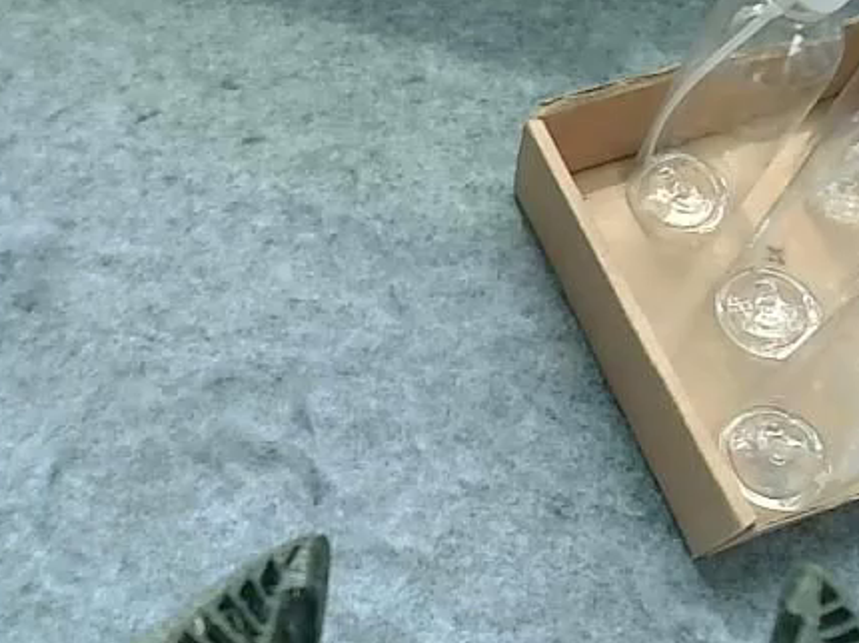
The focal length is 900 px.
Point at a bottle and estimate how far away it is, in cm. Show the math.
Position in the image: (766, 58)
Edges: (709, 14), (821, 90)
Apparent span = sqrt((821 - 709)^2 + (90 - 14)^2) = 135 px
Actual span ≈ 4.1 cm
Distance from the camera = focal length * actual span / apparent span = 900 * 4.1 / 135 = 27.3 cm
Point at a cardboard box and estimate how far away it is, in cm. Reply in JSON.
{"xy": [676, 414], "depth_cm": 26.9}
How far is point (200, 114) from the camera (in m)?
0.346
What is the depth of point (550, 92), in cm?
35.9
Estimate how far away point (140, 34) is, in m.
0.359
